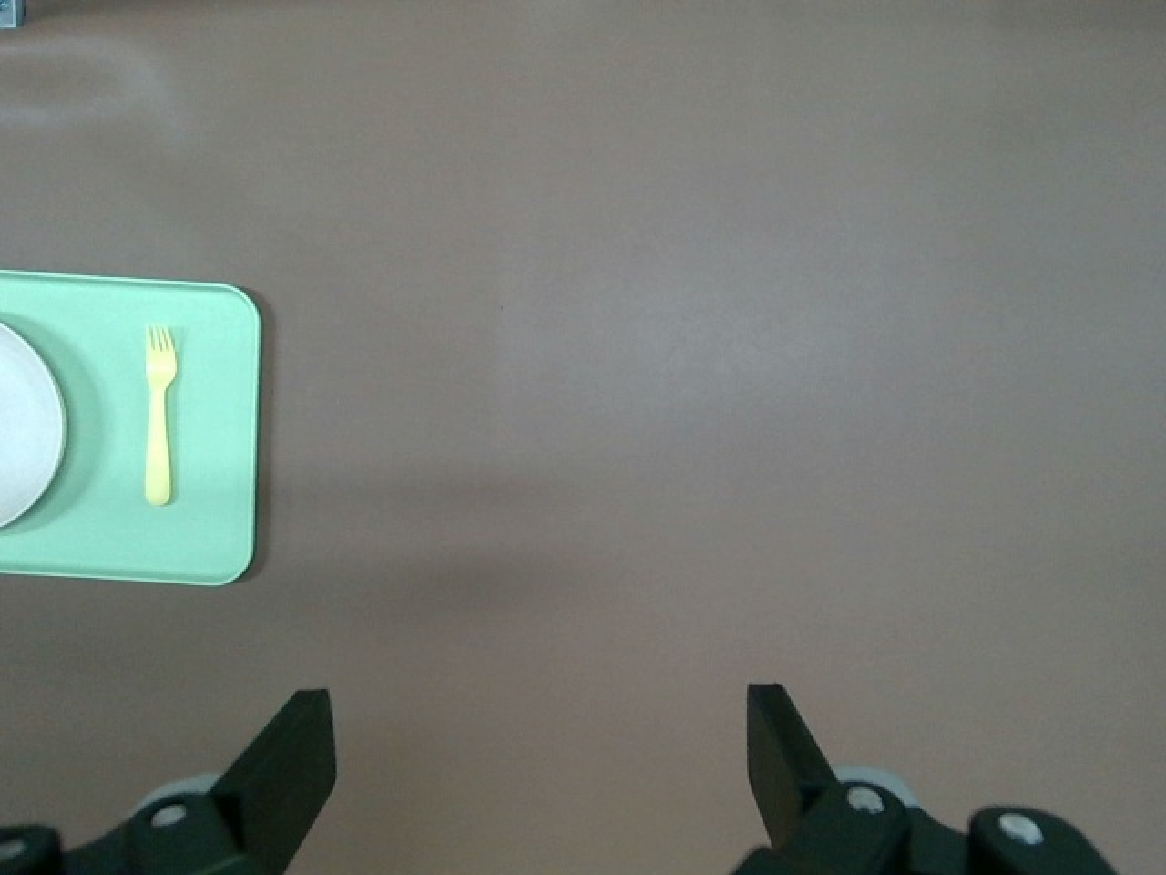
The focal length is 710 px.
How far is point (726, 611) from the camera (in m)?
0.631
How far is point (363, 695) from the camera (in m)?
0.638
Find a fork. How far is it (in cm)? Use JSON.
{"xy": [159, 345], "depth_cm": 61.5}
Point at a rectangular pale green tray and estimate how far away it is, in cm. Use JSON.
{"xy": [92, 527], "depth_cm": 62.6}
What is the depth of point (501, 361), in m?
0.618
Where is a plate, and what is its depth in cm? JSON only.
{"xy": [30, 396], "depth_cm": 61.6}
